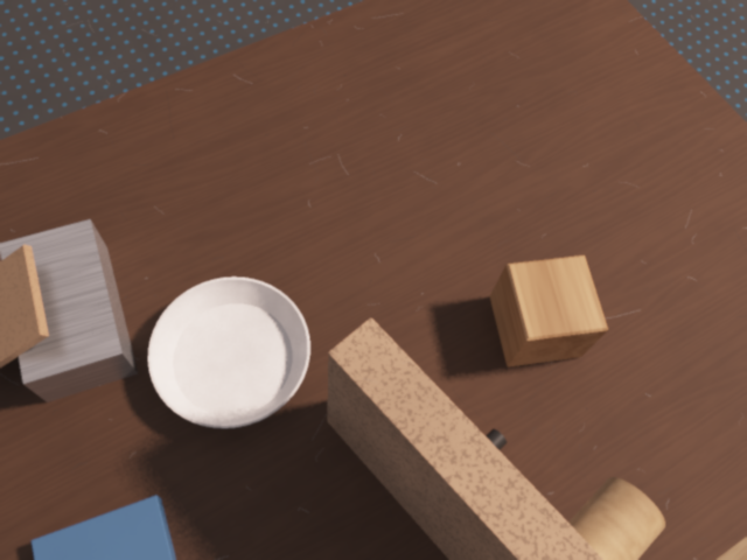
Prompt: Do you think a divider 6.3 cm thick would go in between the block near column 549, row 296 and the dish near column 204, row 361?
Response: yes

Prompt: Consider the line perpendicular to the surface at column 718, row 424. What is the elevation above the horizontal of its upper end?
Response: around 90 degrees

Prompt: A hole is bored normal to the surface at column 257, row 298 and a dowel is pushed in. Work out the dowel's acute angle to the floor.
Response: around 35 degrees

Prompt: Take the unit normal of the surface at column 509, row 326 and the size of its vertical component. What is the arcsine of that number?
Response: around 0 degrees

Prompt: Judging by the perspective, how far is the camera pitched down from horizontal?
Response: around 64 degrees

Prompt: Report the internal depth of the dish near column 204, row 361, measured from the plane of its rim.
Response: around 1.5 cm

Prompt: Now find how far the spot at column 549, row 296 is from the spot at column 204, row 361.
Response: around 19.8 cm

